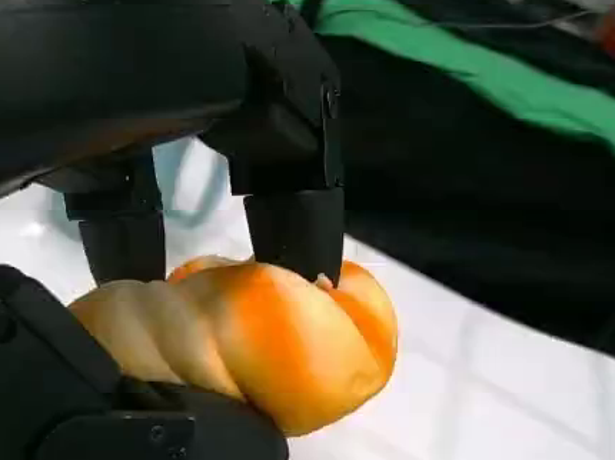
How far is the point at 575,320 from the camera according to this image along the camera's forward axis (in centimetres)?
58.6

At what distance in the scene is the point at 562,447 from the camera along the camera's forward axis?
0.330 m

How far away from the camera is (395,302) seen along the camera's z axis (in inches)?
15.53

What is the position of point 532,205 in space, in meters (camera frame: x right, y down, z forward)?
(0.229, -0.025, 0.601)

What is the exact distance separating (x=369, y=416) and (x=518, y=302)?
351mm

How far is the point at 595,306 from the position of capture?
0.582 meters

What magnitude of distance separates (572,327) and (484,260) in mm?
110

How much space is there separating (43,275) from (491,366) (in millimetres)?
280

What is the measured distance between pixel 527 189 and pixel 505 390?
1.000ft

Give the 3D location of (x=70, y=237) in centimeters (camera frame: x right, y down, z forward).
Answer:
(-13.6, 0.4, 31.4)

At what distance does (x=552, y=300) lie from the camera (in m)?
0.586

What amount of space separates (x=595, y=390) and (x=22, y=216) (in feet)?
1.280

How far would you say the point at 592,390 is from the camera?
1.302ft

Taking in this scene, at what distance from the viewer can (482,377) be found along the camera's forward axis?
1.175 feet

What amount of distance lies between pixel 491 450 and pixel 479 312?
0.143 meters

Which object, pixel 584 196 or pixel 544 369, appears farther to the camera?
pixel 584 196

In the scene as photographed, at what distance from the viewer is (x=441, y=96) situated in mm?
638

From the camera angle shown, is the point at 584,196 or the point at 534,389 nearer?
the point at 534,389

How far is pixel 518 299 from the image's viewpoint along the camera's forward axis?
590mm

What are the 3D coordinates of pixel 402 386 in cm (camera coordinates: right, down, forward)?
(5.3, 8.9, 32.1)
